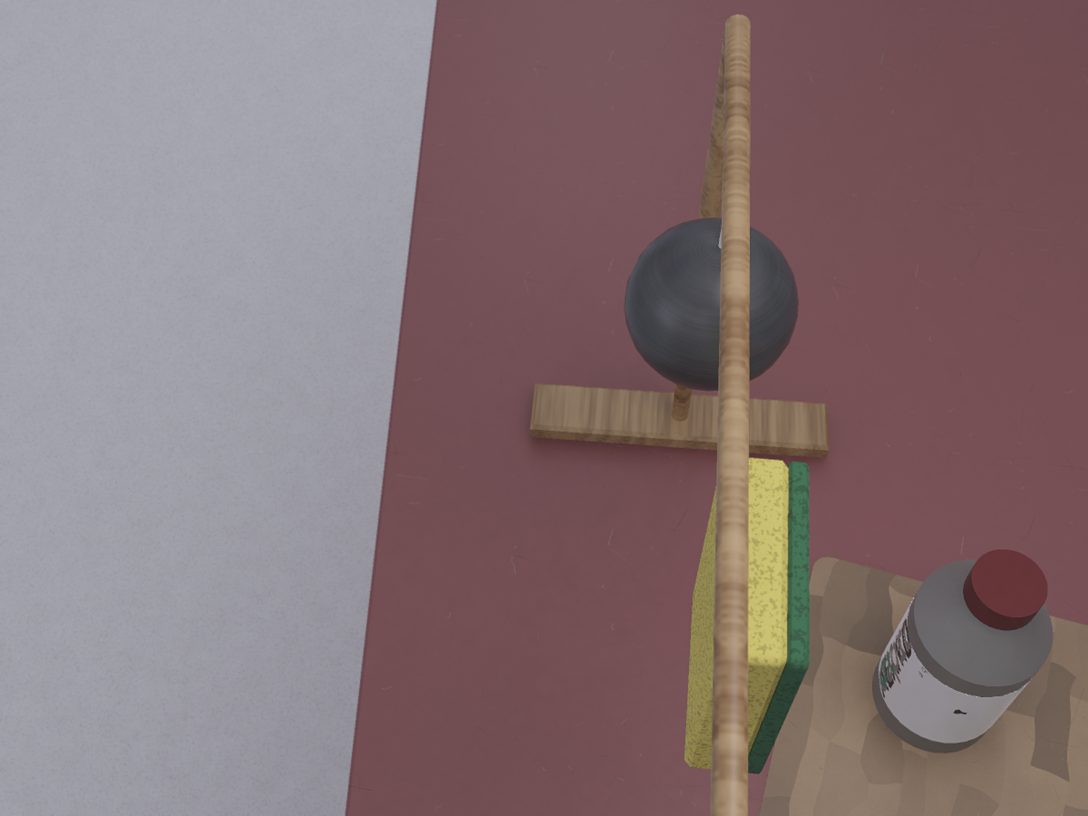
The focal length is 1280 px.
[request] The sponge at pixel (767,612) or pixel (982,691): which one is farther away from the camera?
A. the sponge at pixel (767,612)
B. pixel (982,691)
[reply] B. pixel (982,691)
[request] The bottle at pixel (964,651) or pixel (509,75): which one is farther away from the camera?
A. pixel (509,75)
B. the bottle at pixel (964,651)
[reply] A. pixel (509,75)
[request] Pixel (8,162) or the ball at pixel (690,304): which one is farther away from the camera?
A. the ball at pixel (690,304)
B. pixel (8,162)
[reply] B. pixel (8,162)
[request] Pixel (947,632) or pixel (800,19): which one is farther away from the camera?
A. pixel (947,632)
B. pixel (800,19)
[reply] B. pixel (800,19)
[request] Pixel (179,422) or pixel (741,466): which one is farther away from the camera?
A. pixel (741,466)
B. pixel (179,422)
[reply] B. pixel (179,422)
[request] how far is it the sponge at pixel (767,612) to the ball at pixel (690,304)
A. 0.144 m
B. 0.440 m
C. 0.251 m
[reply] A. 0.144 m
[request] How distant is the bottle at pixel (964,651) from pixel (982,691)?
A. 0.022 m
B. 0.047 m
C. 0.010 m
D. 0.005 m
[reply] A. 0.022 m
